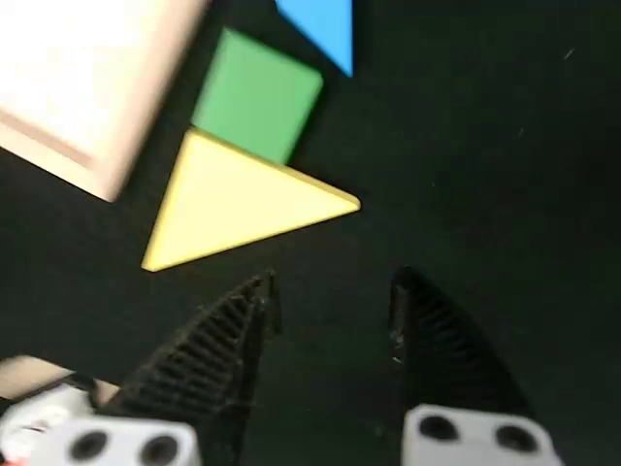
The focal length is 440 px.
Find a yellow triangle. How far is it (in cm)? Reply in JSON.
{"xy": [239, 204], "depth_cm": 17.5}
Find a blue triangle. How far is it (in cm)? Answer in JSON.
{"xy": [319, 23], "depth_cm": 14.0}
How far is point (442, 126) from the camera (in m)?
0.159
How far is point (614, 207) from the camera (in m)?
0.171
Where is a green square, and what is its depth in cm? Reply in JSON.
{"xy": [257, 91], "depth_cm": 14.9}
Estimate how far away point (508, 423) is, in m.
0.076
